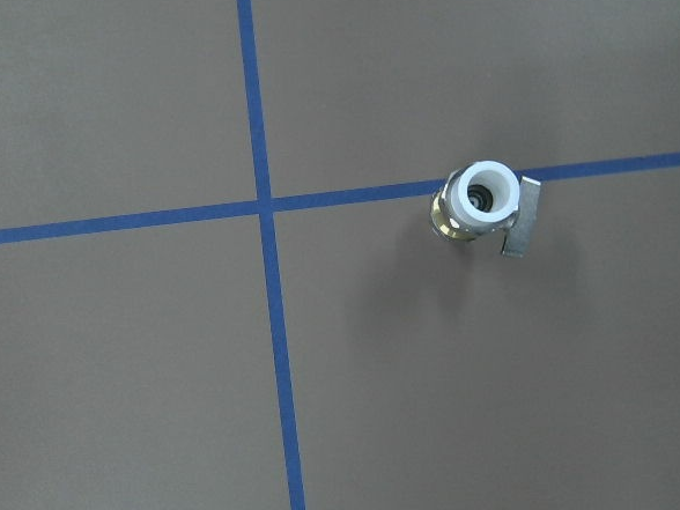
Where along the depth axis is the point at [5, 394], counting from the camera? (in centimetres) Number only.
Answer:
37.0
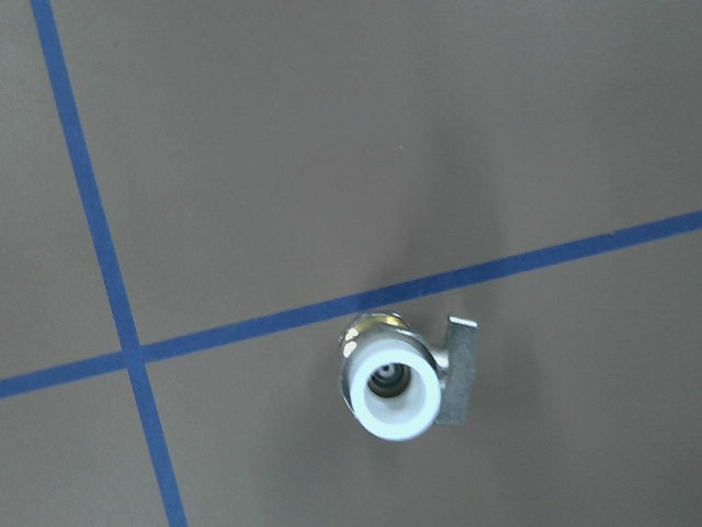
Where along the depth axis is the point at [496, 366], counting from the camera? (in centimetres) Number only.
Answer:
28.2
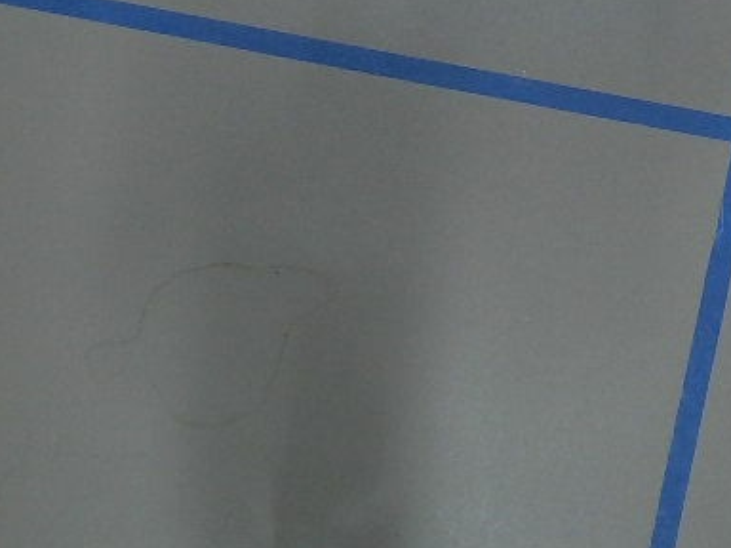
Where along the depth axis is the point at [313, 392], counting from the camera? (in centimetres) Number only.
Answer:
37.3
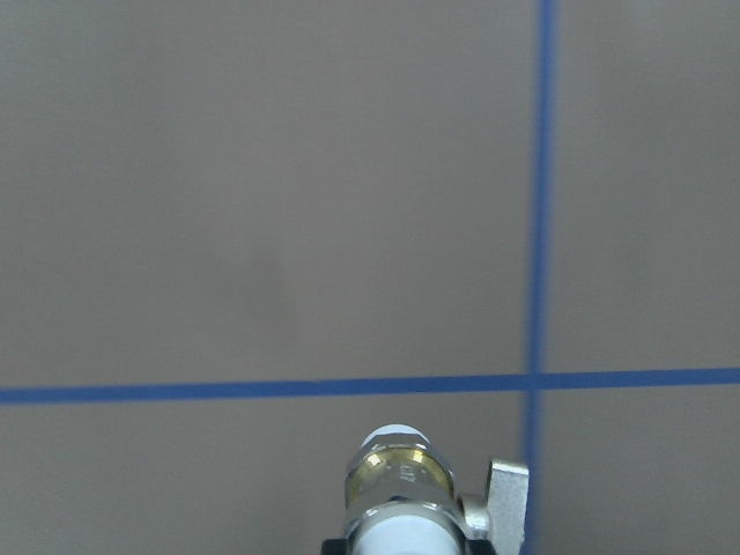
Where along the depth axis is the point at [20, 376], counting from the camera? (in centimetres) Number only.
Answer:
32.0
